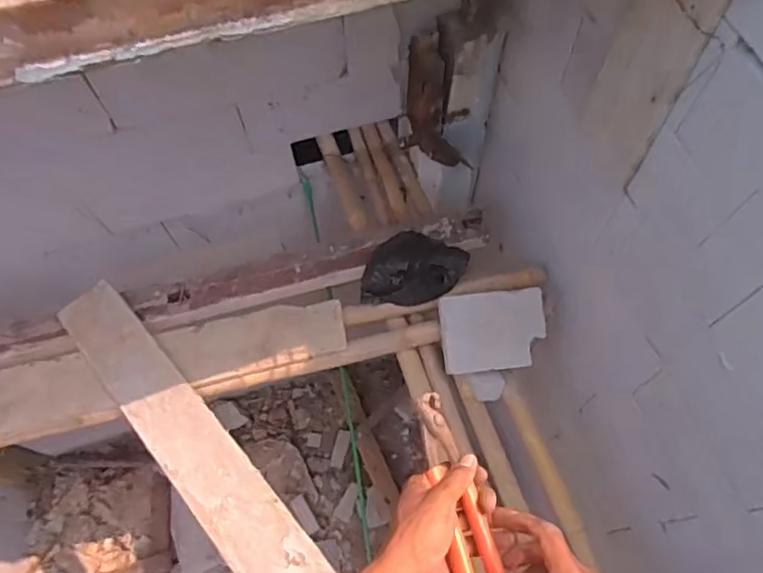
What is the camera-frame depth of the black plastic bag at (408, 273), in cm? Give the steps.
Edges: (364, 267), (467, 267)
Real size across the line of sight: about 28.2 cm
Size in pixels = 467 - 364 = 103 px
Focal length: about 570 px
Distance = focal length * real size / size in pixels = 570 * 28.2 / 103 = 156.1 cm
